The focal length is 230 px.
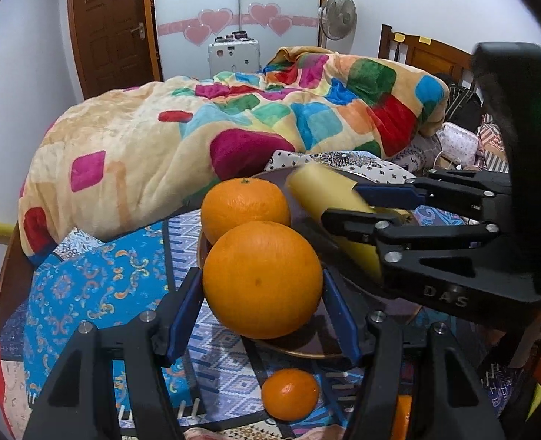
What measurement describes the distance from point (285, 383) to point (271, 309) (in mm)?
48

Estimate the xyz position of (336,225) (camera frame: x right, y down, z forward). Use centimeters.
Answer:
(4.2, 0.4, 14.1)

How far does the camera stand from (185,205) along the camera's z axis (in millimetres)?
366

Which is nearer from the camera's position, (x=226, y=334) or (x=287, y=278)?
(x=287, y=278)

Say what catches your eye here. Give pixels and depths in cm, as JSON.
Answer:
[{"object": "small orange", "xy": [290, 393], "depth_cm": 9.4}, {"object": "bunched colourful blanket", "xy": [196, 121], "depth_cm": 37.8}, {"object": "large orange", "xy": [262, 279], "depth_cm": 9.6}]

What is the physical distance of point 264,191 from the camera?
6.12 inches

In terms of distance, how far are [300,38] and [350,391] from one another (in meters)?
2.255

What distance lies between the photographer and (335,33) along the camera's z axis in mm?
1209

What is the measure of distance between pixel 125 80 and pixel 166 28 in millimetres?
866

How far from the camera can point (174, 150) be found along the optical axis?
376mm

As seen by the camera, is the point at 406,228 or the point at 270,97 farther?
the point at 270,97

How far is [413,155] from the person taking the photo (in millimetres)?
547

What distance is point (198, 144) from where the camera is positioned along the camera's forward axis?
0.347 m

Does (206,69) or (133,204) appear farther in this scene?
(206,69)

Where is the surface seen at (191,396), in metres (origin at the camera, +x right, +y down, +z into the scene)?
(-0.051, 0.117, 0.109)

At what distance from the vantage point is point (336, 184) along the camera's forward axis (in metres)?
0.164

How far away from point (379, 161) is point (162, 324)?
317 millimetres

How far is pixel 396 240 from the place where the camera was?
95 millimetres
